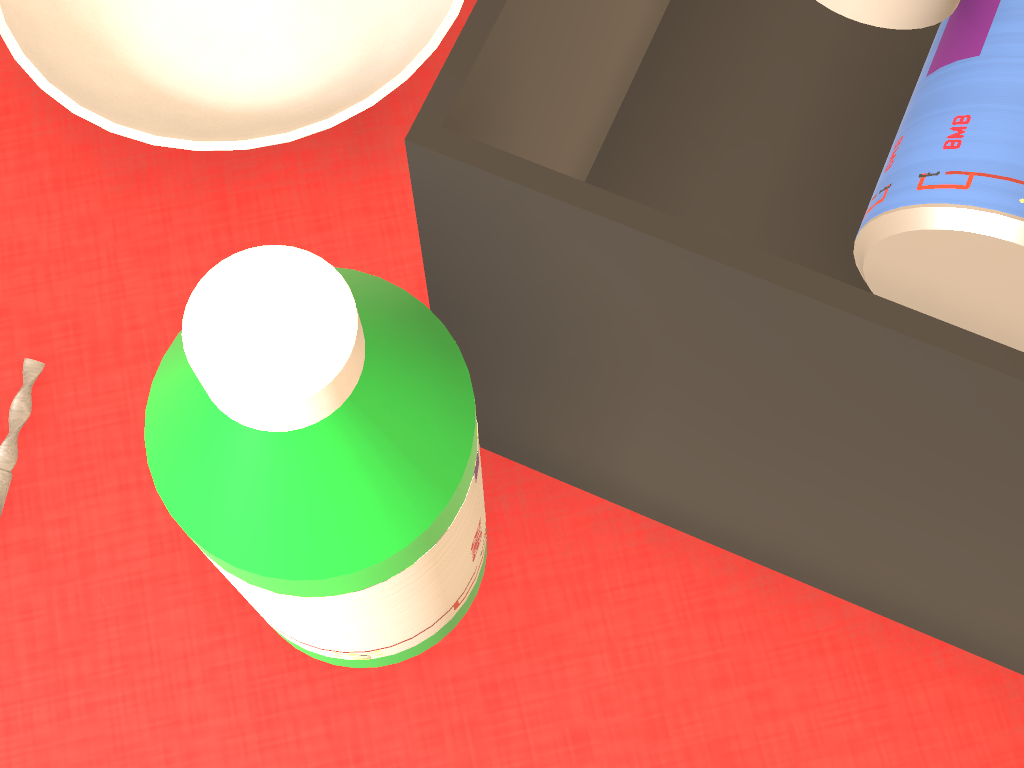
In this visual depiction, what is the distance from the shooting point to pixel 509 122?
30.2 cm

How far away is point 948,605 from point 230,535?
0.185m

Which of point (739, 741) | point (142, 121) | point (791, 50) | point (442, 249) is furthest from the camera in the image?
point (791, 50)

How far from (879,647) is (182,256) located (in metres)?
0.230

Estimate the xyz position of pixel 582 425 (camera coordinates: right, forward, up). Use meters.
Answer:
(0.017, 0.353, -0.010)

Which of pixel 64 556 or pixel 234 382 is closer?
pixel 234 382

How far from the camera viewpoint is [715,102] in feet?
1.455

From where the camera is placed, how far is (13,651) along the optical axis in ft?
1.282

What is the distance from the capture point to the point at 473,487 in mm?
311

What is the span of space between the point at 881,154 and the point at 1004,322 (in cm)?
7.6

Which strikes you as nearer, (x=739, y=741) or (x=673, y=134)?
(x=739, y=741)

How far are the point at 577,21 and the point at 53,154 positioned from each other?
0.193 m

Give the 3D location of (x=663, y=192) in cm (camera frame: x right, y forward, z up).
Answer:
(4.6, 43.3, 5.8)

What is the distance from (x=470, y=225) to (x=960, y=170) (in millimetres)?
150

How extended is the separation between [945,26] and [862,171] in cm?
5.2

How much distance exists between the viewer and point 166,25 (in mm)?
452

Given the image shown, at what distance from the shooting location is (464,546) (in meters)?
0.332

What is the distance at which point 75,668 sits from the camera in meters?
0.389

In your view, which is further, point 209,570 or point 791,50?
point 791,50

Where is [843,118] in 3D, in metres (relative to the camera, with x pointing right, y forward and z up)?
(0.102, 0.441, 0.082)

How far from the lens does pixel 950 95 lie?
0.375 m

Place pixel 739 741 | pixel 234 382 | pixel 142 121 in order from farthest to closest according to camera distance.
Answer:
pixel 142 121, pixel 739 741, pixel 234 382

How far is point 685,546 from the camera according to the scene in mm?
400
